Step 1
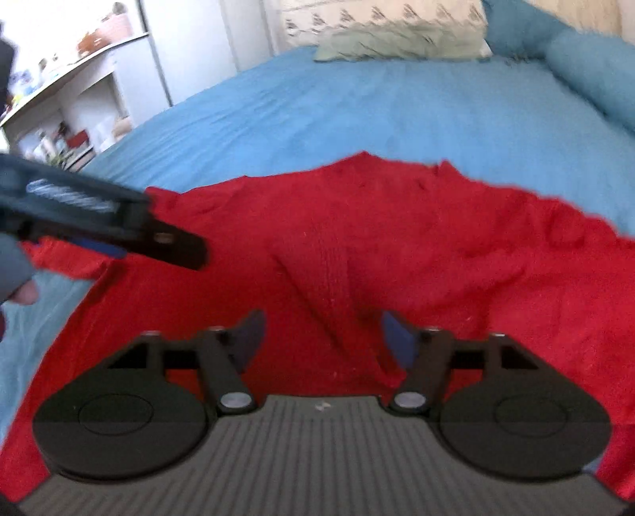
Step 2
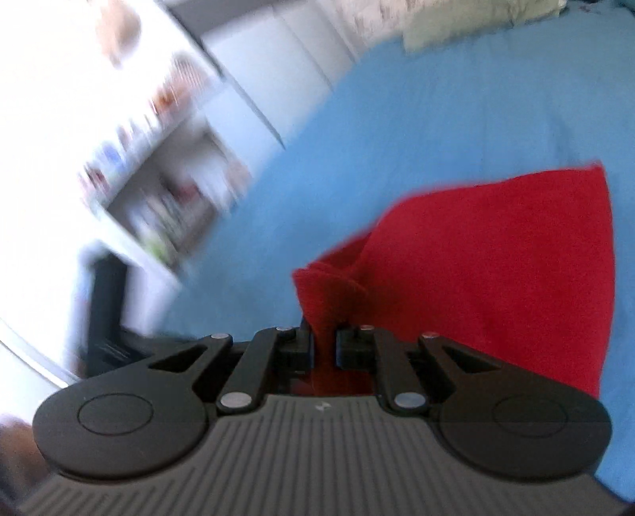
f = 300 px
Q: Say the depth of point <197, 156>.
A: 111.6cm.
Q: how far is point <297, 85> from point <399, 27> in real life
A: 58.5cm.
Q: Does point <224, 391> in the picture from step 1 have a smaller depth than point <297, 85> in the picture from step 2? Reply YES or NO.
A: YES.
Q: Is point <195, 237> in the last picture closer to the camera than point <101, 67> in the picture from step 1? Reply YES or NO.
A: NO.
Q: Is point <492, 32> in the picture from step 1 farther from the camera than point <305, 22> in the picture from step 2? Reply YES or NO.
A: NO.
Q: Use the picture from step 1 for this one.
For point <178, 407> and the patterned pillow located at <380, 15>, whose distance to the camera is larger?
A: The patterned pillow located at <380, 15>.
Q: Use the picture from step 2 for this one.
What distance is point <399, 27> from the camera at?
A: 103.9cm.
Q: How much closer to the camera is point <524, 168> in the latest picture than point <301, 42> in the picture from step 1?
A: 93.2cm.
